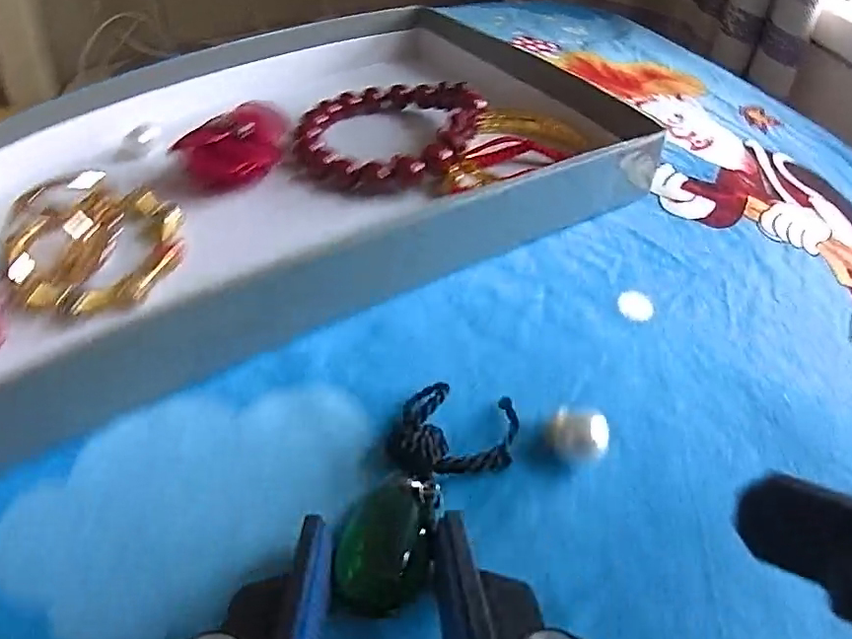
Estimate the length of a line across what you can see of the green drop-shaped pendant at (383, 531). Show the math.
Physical size ≈ 2.9 cm
Edge pixels: (376, 617), (388, 480)
Size in pixels = √((388 − 376)² + (617 − 480)²) = 138 px
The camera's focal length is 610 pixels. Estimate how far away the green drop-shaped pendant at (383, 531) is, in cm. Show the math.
Depth = focal length × physical size ÷ size in pixels = 610 × 2.9 ÷ 138 = 12.8 cm
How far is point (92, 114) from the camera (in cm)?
23.3
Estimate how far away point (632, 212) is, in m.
0.213
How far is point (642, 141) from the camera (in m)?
0.188
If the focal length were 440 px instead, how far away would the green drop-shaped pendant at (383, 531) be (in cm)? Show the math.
Depth = focal length × physical size ÷ size in pixels = 440 × 2.9 ÷ 138 = 9.2 cm
